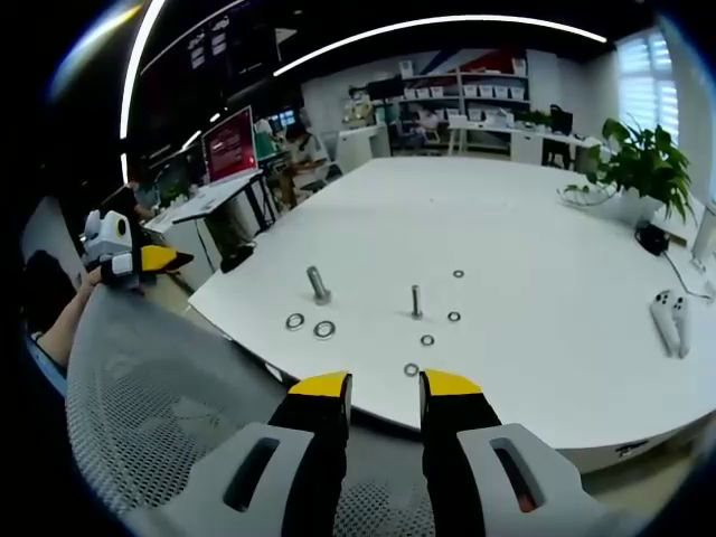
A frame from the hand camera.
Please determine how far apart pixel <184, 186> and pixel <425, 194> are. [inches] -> ~159.5 in
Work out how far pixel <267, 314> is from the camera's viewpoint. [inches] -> ~16.1 in
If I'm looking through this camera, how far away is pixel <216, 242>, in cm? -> ~213.5 cm
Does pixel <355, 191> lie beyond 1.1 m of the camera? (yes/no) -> No
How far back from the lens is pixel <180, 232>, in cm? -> ~164.8 cm
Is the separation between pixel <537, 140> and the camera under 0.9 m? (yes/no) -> No
